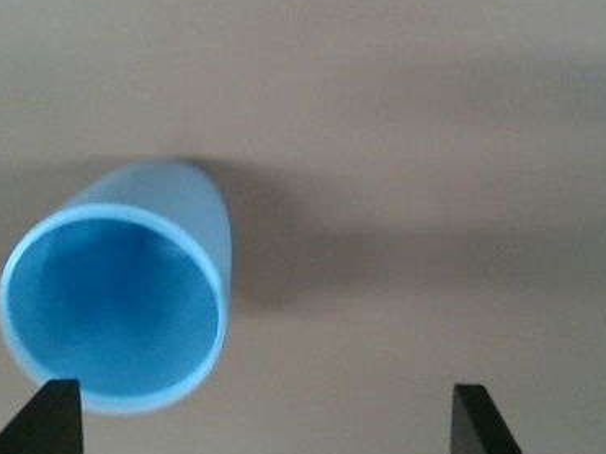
The axial distance from the jaws to the cup is 12.7 centimetres.
Compared with the fingertips, the cup sits off to the side by 7.9 centimetres to the left.
